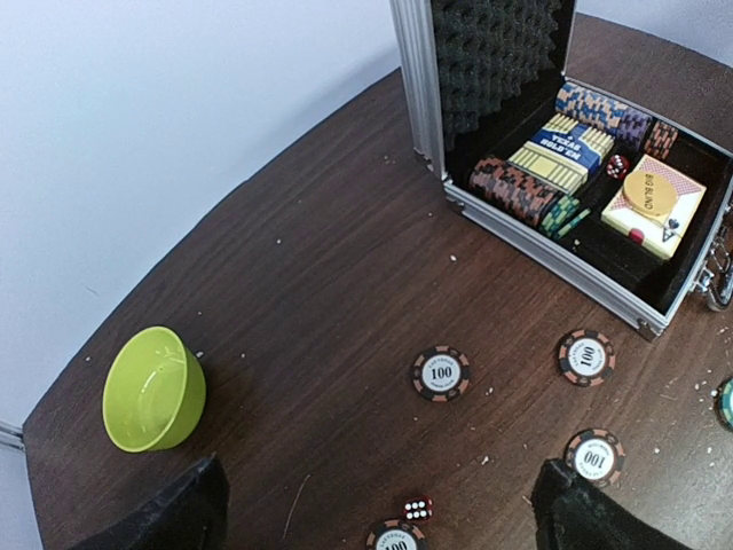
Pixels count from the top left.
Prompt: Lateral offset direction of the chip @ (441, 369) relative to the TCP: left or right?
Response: right

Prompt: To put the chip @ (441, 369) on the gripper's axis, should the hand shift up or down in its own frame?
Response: down

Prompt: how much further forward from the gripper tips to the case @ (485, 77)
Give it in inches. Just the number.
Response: 10.2

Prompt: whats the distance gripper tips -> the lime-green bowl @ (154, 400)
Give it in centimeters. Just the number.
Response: 31.4

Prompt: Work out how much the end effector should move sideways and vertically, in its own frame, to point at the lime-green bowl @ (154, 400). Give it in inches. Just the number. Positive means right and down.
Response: (-8.5, 5.6)

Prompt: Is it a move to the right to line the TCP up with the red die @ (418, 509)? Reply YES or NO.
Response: YES

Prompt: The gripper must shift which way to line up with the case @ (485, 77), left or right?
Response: right

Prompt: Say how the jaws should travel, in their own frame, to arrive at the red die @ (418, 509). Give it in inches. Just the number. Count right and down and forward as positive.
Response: (1.0, 4.9, 2.9)

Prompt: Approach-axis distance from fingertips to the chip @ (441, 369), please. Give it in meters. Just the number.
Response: 0.152

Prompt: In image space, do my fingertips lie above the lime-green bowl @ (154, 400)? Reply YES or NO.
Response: NO

